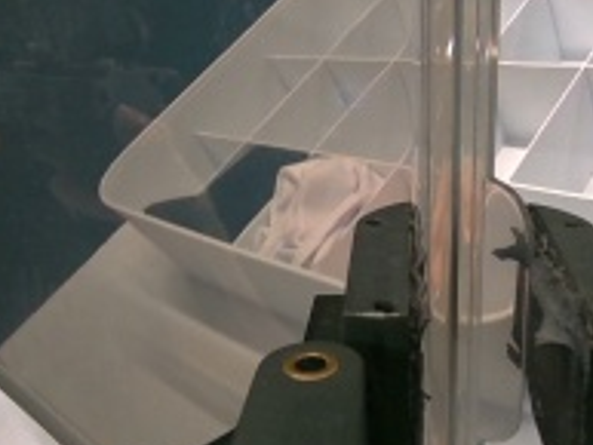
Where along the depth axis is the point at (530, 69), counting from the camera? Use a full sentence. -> The point at (530, 69) lies at roughly 318 mm from the camera.
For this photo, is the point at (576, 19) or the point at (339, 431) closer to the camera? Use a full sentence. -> In this photo, of the point at (576, 19) and the point at (339, 431), the one closer to the camera is the point at (339, 431).
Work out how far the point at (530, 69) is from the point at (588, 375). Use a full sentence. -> The segment joining the point at (530, 69) and the point at (588, 375) has a length of 277 mm.
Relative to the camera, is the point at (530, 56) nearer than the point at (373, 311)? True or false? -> False
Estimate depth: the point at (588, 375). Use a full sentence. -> The depth of the point at (588, 375) is 71 mm.
